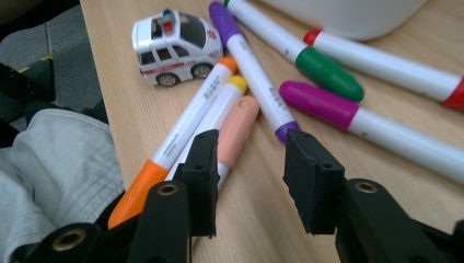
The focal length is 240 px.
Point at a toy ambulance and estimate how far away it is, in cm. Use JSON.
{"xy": [174, 47], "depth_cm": 15.7}
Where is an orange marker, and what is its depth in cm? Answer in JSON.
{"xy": [181, 144], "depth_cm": 15.0}
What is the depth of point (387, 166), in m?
0.130
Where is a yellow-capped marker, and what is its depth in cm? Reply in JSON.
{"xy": [219, 116], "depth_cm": 15.1}
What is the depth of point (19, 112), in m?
1.149
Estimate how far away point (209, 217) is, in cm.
7.2
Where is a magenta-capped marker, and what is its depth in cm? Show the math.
Position in the image: (322, 103)
Endpoints: (281, 84), (352, 118)
Span in pixels = √((352 - 281)² + (118 - 84)²) = 79 px
Actual span ≈ 4.6 cm
Distance from the camera = focal length × actual span / span in pixels = 240 × 4.6 / 79 = 14.0 cm
